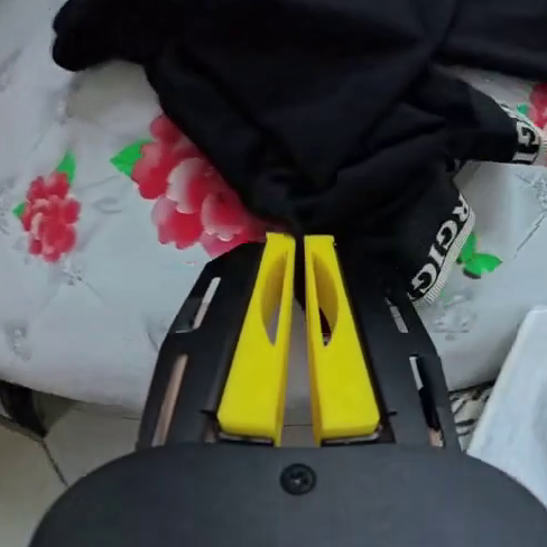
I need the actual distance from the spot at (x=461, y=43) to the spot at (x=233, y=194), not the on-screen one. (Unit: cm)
Estimated: 19.7 cm.
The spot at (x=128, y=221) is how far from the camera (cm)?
22.5 cm or so.
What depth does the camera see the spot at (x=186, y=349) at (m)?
0.080 m or so.
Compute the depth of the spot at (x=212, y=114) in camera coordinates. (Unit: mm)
Depth: 188 mm.
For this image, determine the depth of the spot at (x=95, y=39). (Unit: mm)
I'd say 180 mm.
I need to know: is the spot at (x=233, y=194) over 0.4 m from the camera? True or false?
false
